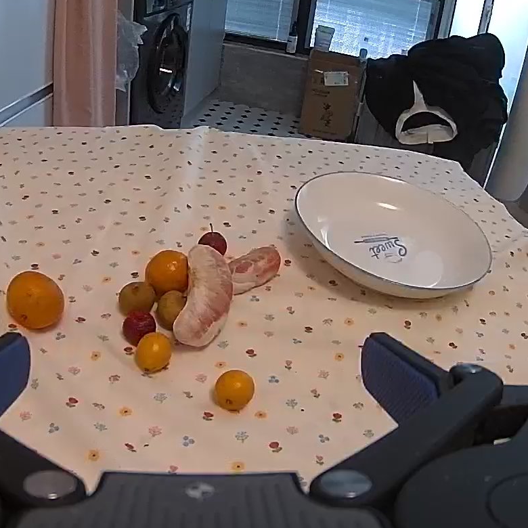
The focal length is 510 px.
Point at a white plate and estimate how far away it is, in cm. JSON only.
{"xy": [391, 232], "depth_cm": 51.4}
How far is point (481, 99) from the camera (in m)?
1.222
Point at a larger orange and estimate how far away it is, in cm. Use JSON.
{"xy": [35, 300], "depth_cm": 34.1}
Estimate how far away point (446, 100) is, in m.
1.260
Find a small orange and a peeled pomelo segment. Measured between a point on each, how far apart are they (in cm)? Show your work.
Small orange: pixel (234, 389), depth ≈ 30.9 cm
Peeled pomelo segment: pixel (205, 305), depth ≈ 36.2 cm
Difference in the image plane ≈ 4.9 cm
Depth difference = 36.2 - 30.9 = 5.3 cm
Total distance = √(difference in the image plane² + depth difference²) = √(4.9² + 5.3²) = 7.2 cm
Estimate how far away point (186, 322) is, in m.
0.344
